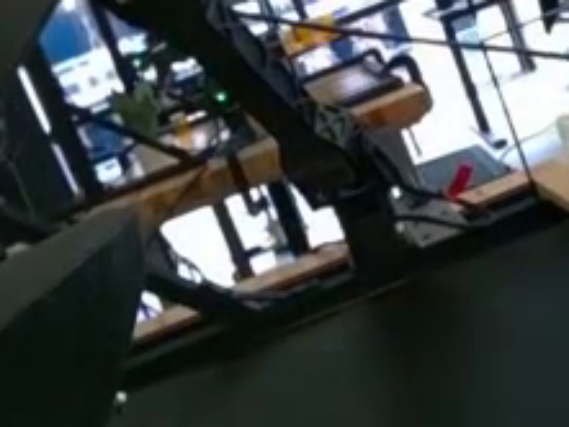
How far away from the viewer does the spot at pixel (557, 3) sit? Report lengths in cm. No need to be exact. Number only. 385
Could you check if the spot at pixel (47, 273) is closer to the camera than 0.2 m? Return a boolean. True
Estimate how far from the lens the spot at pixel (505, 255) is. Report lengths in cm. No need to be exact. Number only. 76
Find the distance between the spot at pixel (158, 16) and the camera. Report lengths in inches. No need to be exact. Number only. 24
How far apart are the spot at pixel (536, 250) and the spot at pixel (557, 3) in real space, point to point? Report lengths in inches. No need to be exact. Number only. 136
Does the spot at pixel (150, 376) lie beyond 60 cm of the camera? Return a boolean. True
